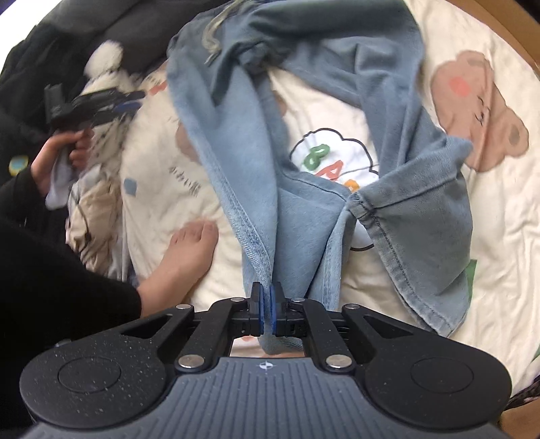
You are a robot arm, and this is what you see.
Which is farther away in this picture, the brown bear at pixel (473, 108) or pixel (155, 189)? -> Pixel (155, 189)
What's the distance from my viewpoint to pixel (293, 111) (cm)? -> 39.6 cm
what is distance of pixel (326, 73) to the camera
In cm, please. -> 36.8 cm
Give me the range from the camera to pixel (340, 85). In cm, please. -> 35.6 cm
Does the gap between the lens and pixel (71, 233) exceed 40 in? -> No
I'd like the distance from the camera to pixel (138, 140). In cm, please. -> 54.7 cm
